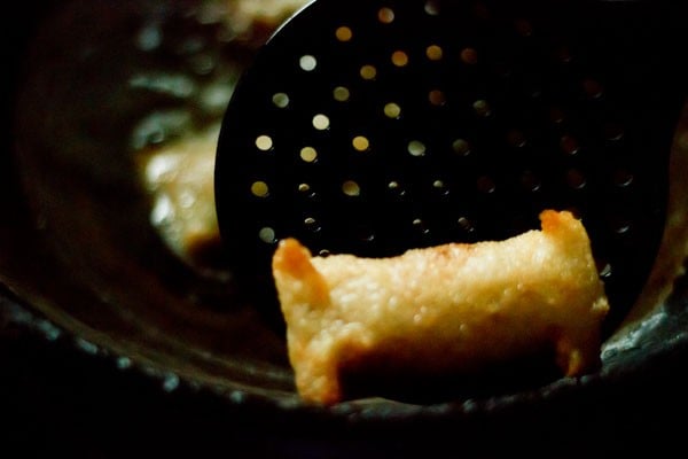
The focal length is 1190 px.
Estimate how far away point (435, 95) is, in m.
0.357
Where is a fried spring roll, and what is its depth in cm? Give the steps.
Pixel: (443, 306)
Endpoints: (287, 323), (603, 290)
Size in the image = sqrt((603 - 287)**2 + (323 - 290)**2) = 318 px
Actual size ~ 8.0 cm
Distance from the camera = focal length * actual size / size in the image = 1190 * 8.0 / 318 = 29.9 cm
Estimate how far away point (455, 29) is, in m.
0.364
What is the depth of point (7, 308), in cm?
29.2
